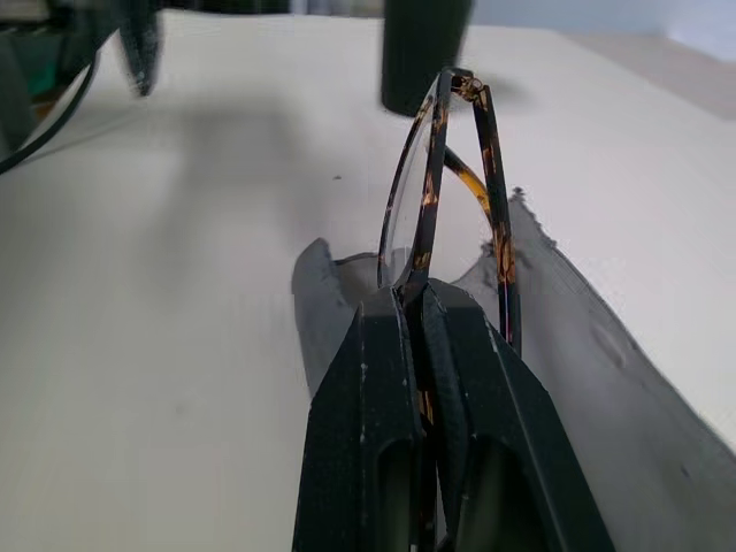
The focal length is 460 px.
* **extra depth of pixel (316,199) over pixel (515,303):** 158 mm
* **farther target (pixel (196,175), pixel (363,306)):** pixel (196,175)
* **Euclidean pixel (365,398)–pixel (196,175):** 253 mm
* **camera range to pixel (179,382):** 169 mm
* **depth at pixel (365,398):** 61 mm
